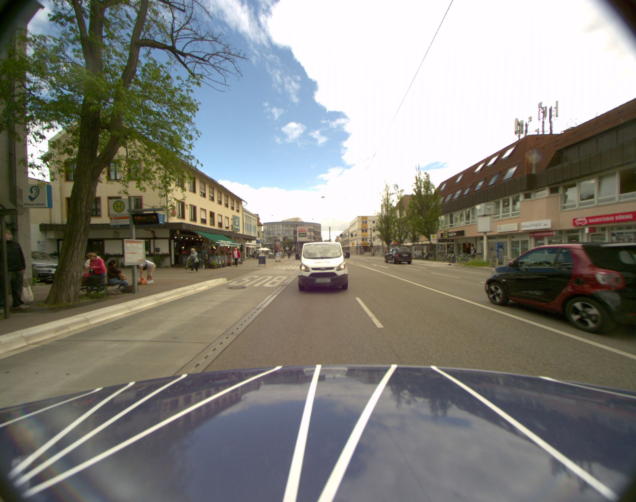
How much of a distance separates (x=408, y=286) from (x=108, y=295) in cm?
1105

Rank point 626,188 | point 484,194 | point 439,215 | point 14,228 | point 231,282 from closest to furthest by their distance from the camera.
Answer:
point 14,228
point 231,282
point 626,188
point 484,194
point 439,215

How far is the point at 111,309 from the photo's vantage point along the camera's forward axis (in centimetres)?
607

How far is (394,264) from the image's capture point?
79.6 feet

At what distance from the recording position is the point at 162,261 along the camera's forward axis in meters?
18.6

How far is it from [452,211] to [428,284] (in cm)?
2959

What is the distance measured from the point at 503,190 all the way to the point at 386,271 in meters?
18.6

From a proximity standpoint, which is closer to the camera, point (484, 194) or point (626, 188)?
point (626, 188)

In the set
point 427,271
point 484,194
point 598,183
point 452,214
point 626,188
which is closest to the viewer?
point 427,271

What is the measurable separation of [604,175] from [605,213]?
9.75ft

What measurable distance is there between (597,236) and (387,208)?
3342cm

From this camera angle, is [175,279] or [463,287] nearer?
[463,287]

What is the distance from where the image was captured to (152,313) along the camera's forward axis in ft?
19.9

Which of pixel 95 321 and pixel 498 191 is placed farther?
pixel 498 191

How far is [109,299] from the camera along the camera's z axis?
7.61 meters

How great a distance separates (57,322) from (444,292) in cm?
1100

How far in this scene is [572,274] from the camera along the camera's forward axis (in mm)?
4042

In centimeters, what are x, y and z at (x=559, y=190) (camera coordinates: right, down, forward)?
(2139, -565, 1993)

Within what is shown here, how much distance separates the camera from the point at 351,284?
10.7 meters

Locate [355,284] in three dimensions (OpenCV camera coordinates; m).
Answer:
(1.80, 1.51, 11.02)

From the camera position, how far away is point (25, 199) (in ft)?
25.3

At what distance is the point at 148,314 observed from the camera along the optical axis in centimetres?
604

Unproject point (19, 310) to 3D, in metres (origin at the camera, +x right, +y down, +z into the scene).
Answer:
(-7.64, 1.46, 5.68)
